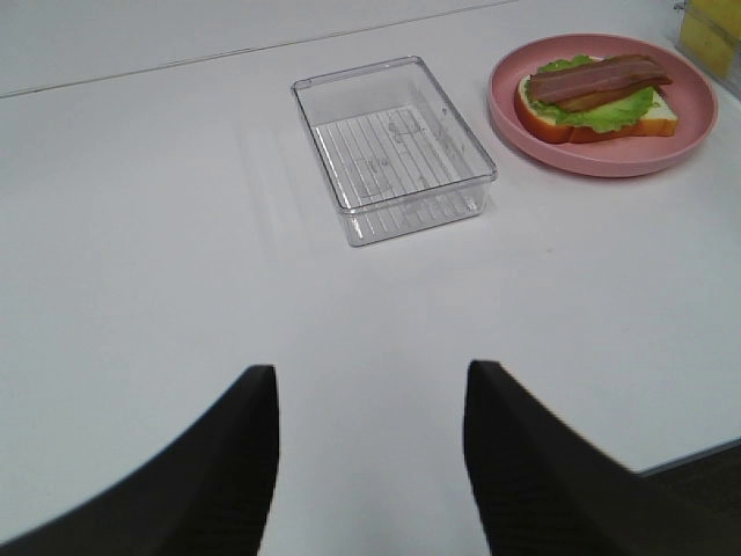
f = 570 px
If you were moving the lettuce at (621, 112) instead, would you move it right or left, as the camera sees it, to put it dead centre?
Left.

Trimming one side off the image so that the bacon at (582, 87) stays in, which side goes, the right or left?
Left.

